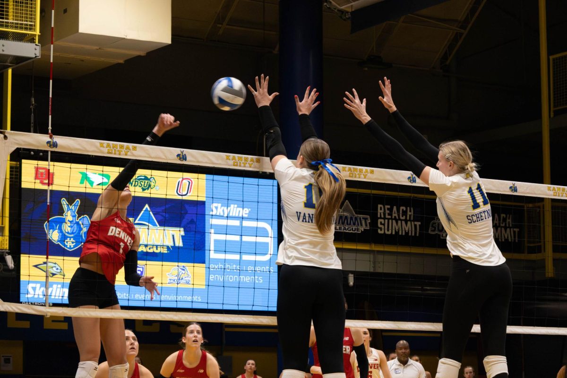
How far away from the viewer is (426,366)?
33.6 m

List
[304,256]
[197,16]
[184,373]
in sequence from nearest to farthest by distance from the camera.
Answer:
[304,256], [184,373], [197,16]

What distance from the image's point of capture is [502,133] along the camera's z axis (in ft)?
111

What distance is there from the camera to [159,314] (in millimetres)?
12086

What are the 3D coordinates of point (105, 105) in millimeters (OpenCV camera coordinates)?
(-3338, -1574, 28297)

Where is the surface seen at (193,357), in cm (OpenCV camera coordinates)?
(-93, 174, 1557)

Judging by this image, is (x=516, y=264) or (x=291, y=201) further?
(x=516, y=264)

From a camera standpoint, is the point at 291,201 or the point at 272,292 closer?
the point at 291,201

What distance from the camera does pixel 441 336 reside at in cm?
3356

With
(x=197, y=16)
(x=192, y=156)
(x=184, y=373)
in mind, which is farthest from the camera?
(x=197, y=16)

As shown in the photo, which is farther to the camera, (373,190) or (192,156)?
(373,190)

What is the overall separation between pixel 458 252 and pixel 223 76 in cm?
2149

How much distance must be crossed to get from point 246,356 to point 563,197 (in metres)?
16.6

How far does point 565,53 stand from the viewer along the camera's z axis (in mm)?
30031

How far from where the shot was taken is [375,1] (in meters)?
22.8

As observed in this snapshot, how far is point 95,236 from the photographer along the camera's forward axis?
1150cm

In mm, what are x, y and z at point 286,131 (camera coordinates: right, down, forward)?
(47, -894, 23281)

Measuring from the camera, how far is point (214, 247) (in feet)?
78.1

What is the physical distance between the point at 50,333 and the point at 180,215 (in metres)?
4.88

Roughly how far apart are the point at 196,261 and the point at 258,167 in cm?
1087

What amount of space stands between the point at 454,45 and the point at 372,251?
715 cm

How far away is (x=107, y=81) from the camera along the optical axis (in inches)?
1159

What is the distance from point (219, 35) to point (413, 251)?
5970mm
